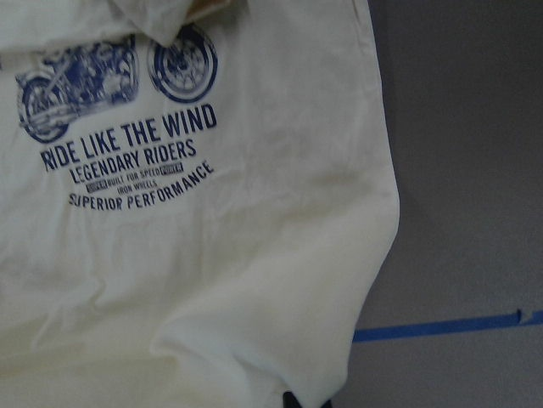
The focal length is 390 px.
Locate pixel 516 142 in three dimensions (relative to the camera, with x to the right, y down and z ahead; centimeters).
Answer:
(16.6, -4.1, 26.6)

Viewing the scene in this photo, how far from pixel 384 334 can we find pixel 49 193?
325 mm

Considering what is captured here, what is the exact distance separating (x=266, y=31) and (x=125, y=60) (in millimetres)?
113

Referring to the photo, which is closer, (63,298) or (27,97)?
(27,97)

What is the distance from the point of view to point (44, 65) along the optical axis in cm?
32.7

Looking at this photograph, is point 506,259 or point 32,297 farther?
point 32,297

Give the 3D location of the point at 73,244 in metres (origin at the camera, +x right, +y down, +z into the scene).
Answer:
(-0.191, 0.040, 0.376)

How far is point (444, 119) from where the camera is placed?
0.901ft

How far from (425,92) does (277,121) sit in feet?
0.366

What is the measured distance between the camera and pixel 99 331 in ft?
1.221

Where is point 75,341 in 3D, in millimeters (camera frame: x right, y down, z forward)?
(-191, 134, 379)

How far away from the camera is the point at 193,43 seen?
0.964 ft

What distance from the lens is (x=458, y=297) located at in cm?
29.2

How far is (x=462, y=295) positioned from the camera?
29.0 cm

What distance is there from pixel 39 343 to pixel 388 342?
330mm

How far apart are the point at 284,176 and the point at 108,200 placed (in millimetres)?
167

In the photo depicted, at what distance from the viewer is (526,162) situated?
26.6cm

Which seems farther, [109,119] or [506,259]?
[109,119]

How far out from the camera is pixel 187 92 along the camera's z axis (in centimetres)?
31.6

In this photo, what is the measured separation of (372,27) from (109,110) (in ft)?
0.707

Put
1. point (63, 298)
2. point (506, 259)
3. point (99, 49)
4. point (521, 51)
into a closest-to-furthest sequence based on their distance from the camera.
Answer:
1. point (521, 51)
2. point (506, 259)
3. point (99, 49)
4. point (63, 298)

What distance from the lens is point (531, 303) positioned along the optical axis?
279 millimetres

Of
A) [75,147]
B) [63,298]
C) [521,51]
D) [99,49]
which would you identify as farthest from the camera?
[63,298]
